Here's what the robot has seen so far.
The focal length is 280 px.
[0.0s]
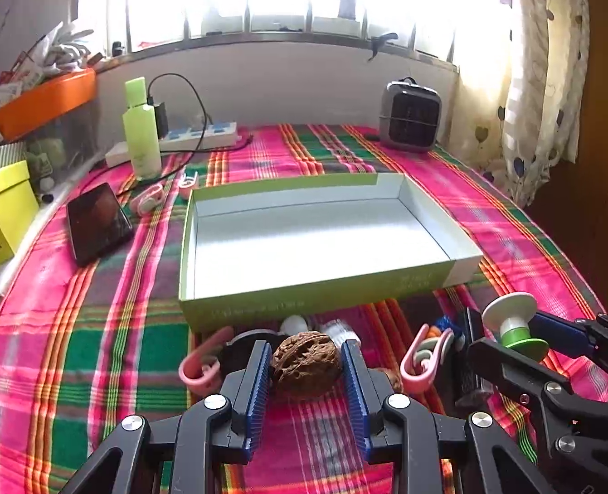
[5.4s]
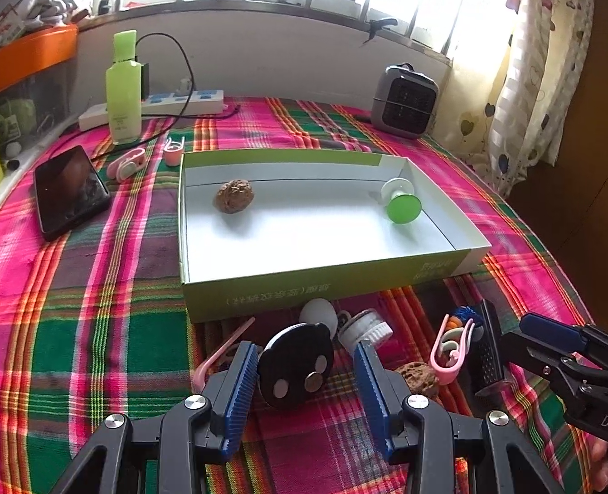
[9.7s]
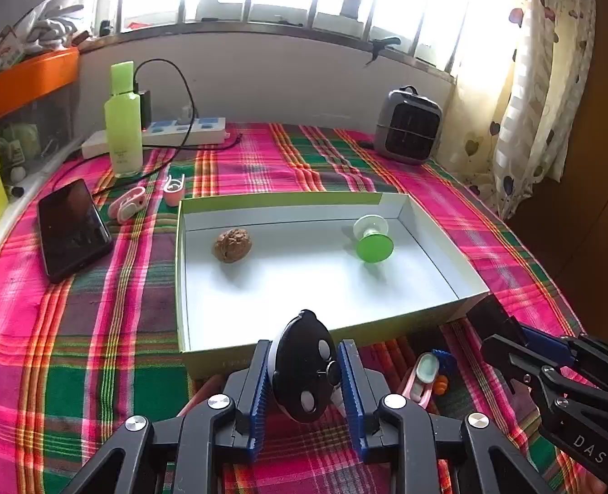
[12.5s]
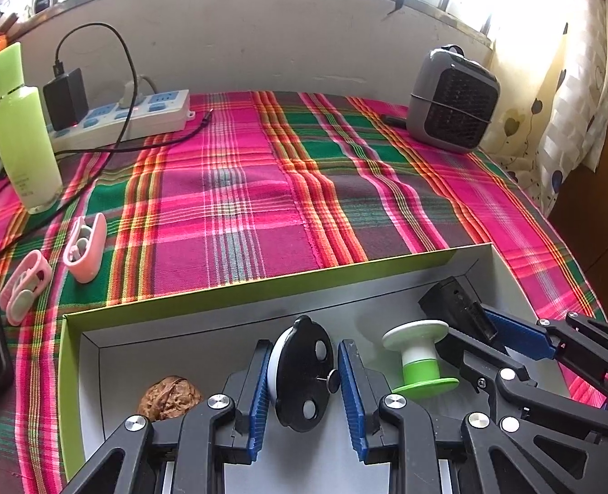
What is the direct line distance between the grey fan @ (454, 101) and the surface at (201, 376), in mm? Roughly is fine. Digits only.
365
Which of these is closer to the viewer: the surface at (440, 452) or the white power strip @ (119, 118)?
surface at (440, 452)
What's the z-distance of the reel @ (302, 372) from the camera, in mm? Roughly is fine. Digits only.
96
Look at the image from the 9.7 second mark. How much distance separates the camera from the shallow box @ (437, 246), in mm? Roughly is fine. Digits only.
261
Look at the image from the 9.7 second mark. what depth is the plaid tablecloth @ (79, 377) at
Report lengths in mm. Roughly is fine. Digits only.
124
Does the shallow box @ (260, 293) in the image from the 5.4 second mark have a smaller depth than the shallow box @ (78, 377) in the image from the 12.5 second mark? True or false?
False.
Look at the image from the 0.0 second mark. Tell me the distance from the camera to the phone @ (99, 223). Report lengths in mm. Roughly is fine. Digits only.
258
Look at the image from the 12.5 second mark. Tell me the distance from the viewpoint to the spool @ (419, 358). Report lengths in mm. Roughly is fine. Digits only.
108
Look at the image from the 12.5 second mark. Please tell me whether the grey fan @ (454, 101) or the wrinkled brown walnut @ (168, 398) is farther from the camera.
grey fan
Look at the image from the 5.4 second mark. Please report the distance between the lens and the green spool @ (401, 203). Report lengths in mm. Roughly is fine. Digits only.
237
